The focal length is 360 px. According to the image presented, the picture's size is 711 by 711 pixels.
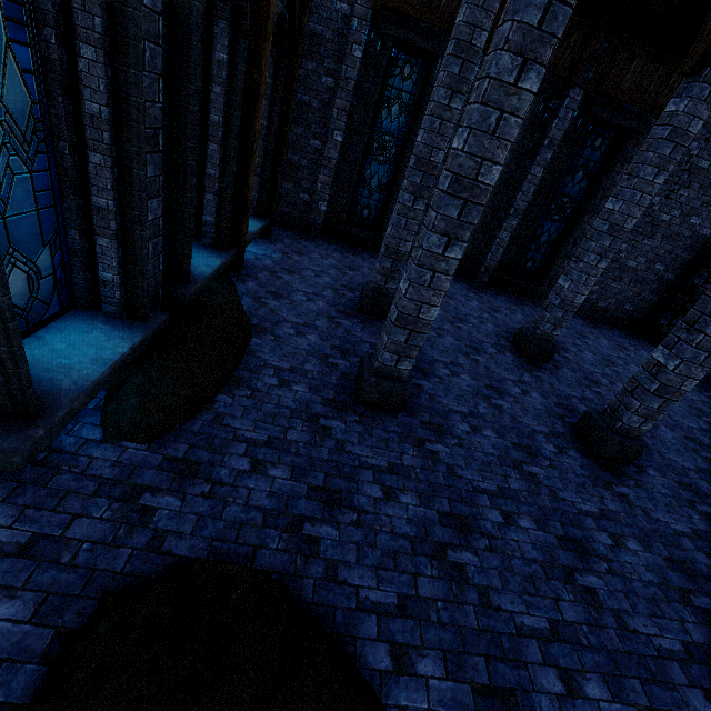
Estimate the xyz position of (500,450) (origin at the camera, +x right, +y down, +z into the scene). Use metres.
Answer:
(2.15, 1.41, 5.27)

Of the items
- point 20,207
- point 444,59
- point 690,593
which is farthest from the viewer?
point 444,59

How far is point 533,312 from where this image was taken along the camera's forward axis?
38.3ft

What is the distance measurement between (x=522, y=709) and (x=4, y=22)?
6.36 meters

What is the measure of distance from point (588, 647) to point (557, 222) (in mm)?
11987

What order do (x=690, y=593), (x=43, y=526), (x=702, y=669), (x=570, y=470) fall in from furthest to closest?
(x=570, y=470) > (x=690, y=593) > (x=702, y=669) > (x=43, y=526)

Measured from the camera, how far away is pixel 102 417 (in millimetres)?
3787

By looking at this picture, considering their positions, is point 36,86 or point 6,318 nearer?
point 6,318

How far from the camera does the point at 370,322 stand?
757 cm

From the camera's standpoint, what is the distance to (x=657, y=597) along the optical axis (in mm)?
3930

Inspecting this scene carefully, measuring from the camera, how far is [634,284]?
12.4 m

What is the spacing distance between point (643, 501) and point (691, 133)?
615cm

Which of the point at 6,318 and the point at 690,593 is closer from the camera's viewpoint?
the point at 6,318

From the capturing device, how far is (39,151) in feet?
10.1

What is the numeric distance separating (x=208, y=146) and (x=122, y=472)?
16.9 feet

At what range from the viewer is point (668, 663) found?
335 cm

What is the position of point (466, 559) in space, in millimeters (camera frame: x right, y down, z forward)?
(1133, 2090, 3645)

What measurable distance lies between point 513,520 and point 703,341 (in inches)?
138

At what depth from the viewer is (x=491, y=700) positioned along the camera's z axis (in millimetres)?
2727

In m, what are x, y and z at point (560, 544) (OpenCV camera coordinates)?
(2.39, 2.21, 4.14)

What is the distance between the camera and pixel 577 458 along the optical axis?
5656 mm

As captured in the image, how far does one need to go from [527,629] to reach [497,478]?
177cm

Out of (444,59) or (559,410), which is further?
(559,410)
